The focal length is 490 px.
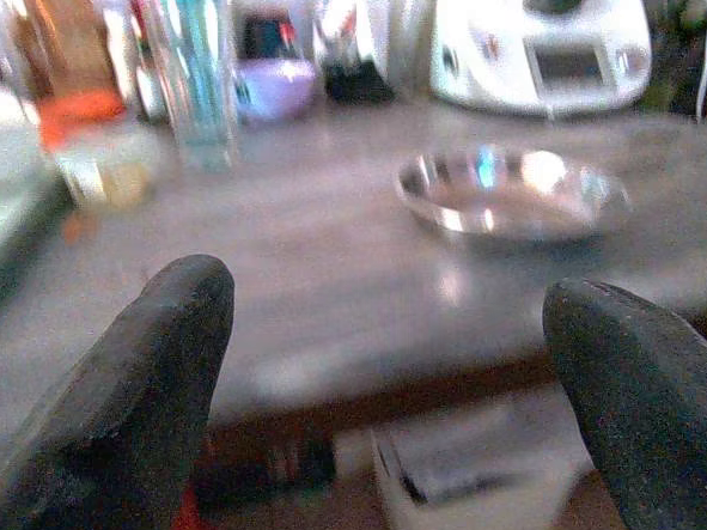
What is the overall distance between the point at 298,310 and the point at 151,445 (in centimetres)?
19.9

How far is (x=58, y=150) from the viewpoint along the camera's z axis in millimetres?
388

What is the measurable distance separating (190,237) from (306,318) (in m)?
0.139

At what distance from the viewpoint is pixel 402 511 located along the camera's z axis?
750 mm

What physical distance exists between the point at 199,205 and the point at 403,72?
553 mm

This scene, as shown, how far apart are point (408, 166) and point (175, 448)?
318 mm

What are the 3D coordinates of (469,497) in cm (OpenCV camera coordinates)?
(18.3, 36.6, 76.1)

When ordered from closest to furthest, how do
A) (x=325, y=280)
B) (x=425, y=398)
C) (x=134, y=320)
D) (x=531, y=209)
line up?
(x=134, y=320), (x=425, y=398), (x=325, y=280), (x=531, y=209)

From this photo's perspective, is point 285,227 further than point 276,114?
No

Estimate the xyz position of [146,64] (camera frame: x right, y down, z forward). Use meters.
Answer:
(-0.273, -0.266, 0.632)

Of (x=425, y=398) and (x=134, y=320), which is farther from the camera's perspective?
(x=425, y=398)

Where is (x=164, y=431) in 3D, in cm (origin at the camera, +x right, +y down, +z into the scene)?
(-2.7, 2.3, 6.8)

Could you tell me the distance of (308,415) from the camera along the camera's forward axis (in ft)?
0.749

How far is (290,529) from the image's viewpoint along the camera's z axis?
2.958ft

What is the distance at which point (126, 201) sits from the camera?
1.302ft

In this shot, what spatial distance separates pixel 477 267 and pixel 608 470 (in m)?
0.223

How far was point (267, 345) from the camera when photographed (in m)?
0.238

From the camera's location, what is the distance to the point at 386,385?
23.4 centimetres

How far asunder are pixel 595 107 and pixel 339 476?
2.690 feet

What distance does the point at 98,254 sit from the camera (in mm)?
329

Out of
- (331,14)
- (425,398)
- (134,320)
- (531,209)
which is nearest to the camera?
(134,320)

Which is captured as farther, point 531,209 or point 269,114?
point 269,114

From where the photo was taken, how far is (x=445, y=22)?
0.659 metres
